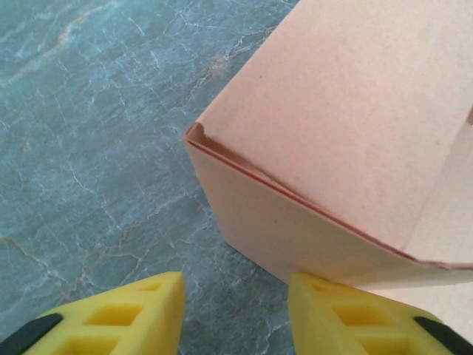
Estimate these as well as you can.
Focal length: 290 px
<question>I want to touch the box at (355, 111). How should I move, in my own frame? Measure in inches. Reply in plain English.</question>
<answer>The arm brings its fingertips to the box at (355, 111) by translating the gripper 1.1 inches right, 2.2 inches up and 0.0 inches back.</answer>
